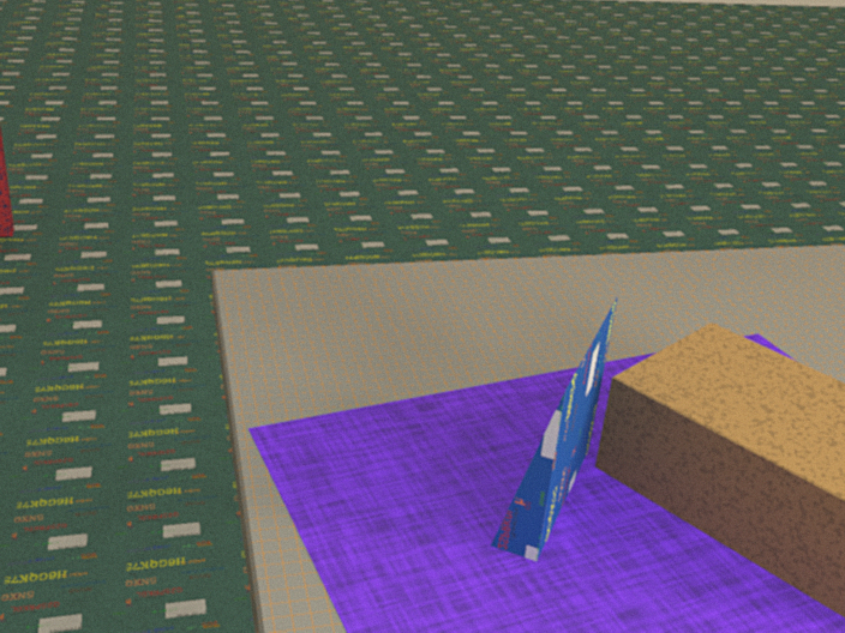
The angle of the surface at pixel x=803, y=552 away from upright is 0 deg.
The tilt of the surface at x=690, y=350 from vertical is 90 deg.
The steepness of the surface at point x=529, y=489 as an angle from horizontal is 90 deg.
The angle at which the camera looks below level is 29 deg.
